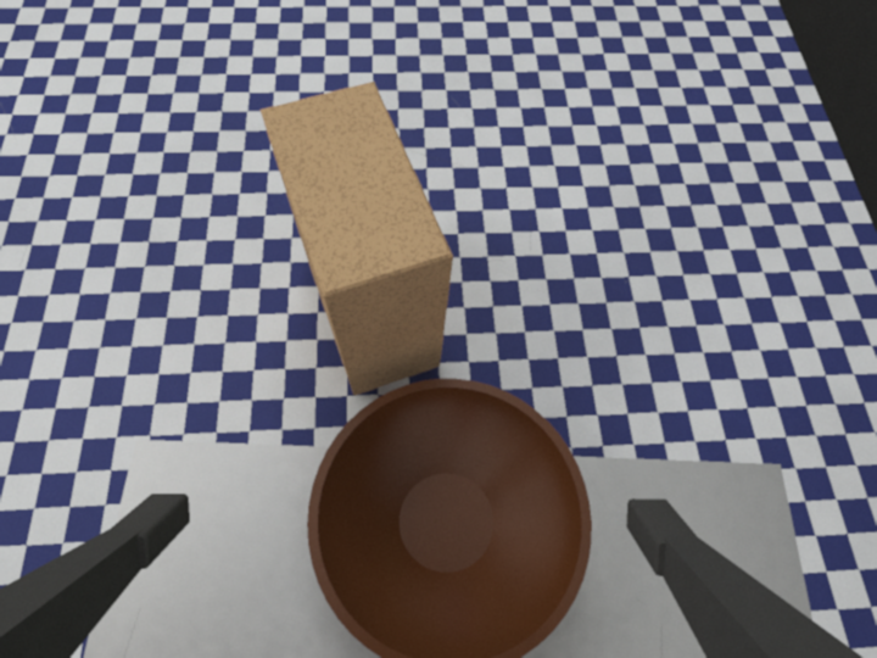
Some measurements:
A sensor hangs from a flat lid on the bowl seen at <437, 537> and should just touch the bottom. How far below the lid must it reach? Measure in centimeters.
2.5 centimetres.

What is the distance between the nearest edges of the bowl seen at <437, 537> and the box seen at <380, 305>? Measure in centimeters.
1.2 centimetres.

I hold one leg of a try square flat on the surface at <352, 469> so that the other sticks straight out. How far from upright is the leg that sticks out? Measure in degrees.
47 degrees.

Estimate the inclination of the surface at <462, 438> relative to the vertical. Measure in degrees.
49 degrees.

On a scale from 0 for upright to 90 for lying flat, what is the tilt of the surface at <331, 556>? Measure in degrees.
36 degrees.

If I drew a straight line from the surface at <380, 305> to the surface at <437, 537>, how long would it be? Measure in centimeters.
9.2 centimetres.

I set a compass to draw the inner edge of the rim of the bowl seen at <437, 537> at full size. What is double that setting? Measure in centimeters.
8.5 centimetres.

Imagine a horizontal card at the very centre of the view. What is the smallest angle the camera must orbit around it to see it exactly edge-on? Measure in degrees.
66 degrees.

